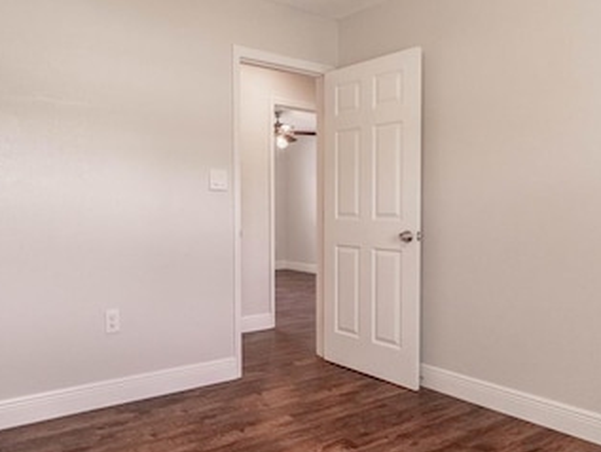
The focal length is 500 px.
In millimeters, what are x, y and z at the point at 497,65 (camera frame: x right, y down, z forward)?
(1063, -893, 2943)

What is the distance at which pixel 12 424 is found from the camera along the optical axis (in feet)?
7.64

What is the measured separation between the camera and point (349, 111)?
3.49 m

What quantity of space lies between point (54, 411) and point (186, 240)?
119 cm

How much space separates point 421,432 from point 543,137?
5.34 ft

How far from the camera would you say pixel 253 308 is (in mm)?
4635

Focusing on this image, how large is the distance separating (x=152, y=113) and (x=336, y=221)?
1.50 m

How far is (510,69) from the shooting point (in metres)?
2.89

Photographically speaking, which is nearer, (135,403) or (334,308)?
(135,403)

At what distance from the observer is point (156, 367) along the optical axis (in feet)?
9.41

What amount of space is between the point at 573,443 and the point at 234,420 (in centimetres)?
164

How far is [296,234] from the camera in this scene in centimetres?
874

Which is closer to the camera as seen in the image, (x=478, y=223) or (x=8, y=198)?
(x=8, y=198)

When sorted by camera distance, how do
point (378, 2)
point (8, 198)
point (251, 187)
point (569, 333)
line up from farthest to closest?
point (251, 187), point (378, 2), point (569, 333), point (8, 198)

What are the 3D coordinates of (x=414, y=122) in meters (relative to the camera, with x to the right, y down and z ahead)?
(0.67, -0.63, 3.17)

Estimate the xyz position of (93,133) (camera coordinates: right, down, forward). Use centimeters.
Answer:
(-115, -51, 259)

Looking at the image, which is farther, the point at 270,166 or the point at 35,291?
the point at 270,166

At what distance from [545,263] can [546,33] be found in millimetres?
1181

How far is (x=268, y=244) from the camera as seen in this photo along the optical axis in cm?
481

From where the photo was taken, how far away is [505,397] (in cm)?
294

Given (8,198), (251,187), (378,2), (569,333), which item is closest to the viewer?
(8,198)

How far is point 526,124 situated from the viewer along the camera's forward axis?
285cm

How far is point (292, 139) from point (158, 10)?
5.58m
